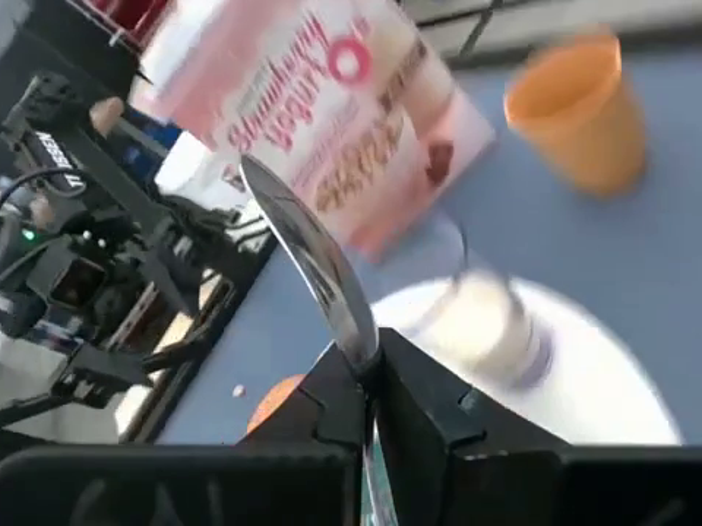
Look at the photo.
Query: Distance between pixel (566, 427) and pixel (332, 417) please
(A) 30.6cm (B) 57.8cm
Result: A
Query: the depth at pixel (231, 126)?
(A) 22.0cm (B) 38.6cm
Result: B
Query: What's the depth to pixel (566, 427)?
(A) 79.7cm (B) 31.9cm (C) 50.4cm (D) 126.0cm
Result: B
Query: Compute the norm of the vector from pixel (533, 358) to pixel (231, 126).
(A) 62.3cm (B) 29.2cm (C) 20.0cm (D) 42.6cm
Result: B
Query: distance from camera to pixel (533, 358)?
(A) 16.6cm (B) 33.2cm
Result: B
